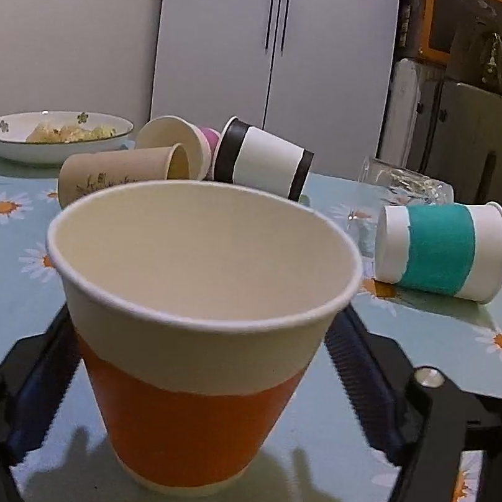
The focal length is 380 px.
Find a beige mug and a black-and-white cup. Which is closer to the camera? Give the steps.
Beige mug: pixel (85, 175), depth ≈ 26.4 cm
Black-and-white cup: pixel (255, 158), depth ≈ 36.8 cm
Comparison: 26.4 < 36.8
Closer: beige mug
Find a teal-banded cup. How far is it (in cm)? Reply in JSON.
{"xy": [451, 251], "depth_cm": 21.1}
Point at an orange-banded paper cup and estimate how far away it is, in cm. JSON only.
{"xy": [206, 296], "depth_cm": 12.3}
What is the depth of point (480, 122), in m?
0.922
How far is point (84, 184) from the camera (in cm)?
26.3
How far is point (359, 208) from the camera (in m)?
0.390
